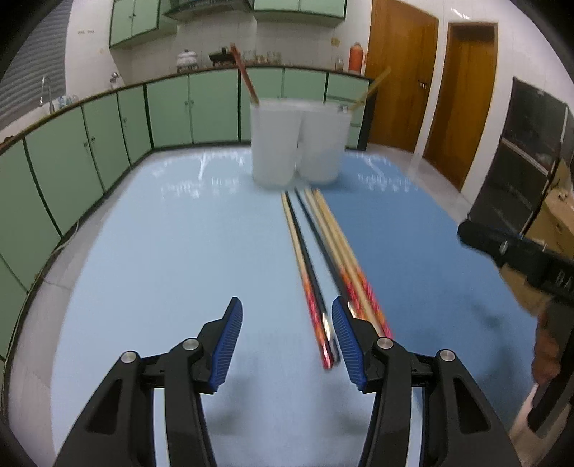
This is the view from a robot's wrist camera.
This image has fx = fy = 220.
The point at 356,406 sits 12.1 cm from the camera.
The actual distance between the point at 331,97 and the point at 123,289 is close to 197.7 cm.
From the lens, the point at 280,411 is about 11.9 cm away.
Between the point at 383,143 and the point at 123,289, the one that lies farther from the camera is the point at 383,143.
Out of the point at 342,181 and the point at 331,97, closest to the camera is the point at 342,181.
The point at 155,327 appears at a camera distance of 15.4 cm.
